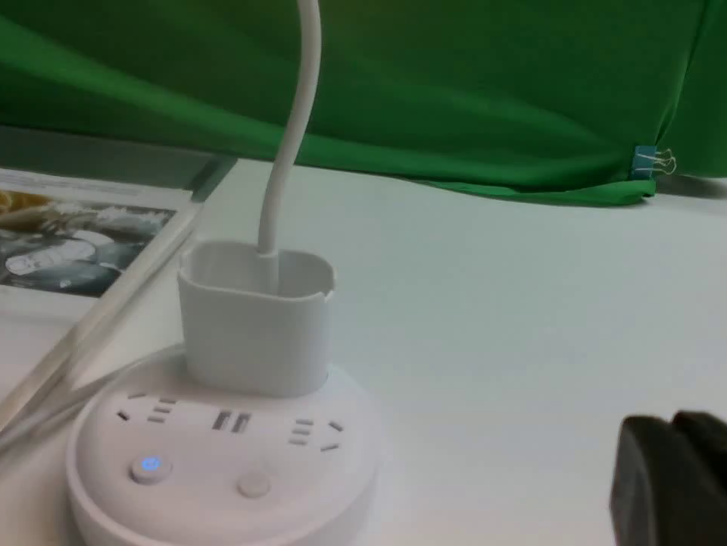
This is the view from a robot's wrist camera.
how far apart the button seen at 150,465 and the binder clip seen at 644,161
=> 496 millimetres.
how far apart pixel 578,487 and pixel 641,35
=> 389 millimetres.
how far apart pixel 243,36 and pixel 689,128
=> 388 millimetres.
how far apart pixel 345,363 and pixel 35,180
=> 250 millimetres.
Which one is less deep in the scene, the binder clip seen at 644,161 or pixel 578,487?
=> Pixel 578,487.
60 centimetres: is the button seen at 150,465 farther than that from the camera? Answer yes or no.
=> No.
